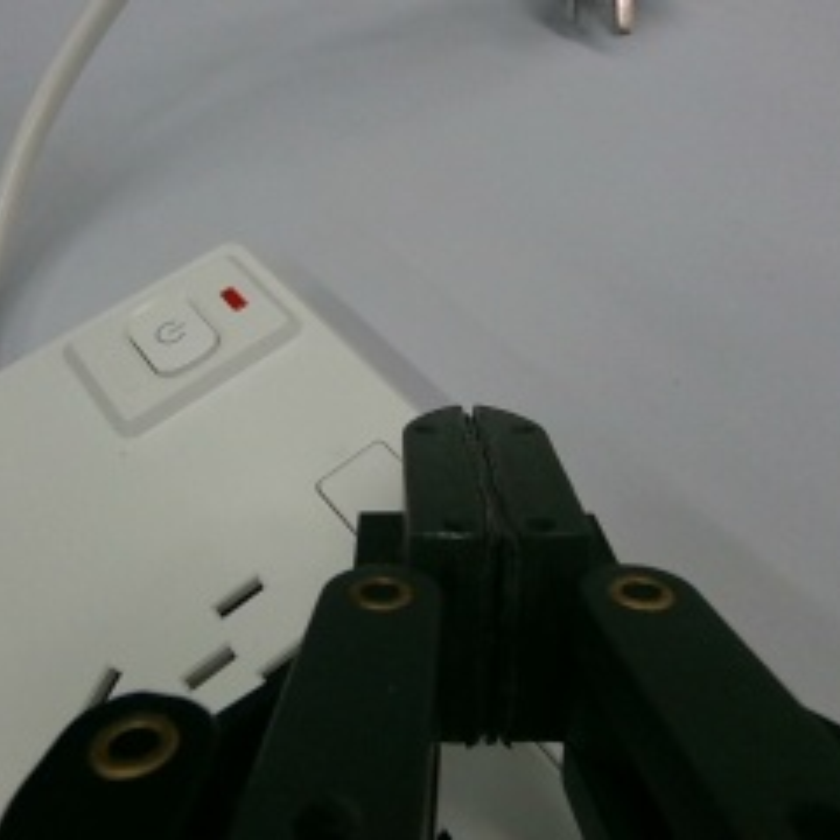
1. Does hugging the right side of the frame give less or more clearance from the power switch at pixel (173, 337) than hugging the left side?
More
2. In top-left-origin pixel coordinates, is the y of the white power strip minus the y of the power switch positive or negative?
Positive
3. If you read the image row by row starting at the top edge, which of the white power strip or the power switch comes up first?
The power switch
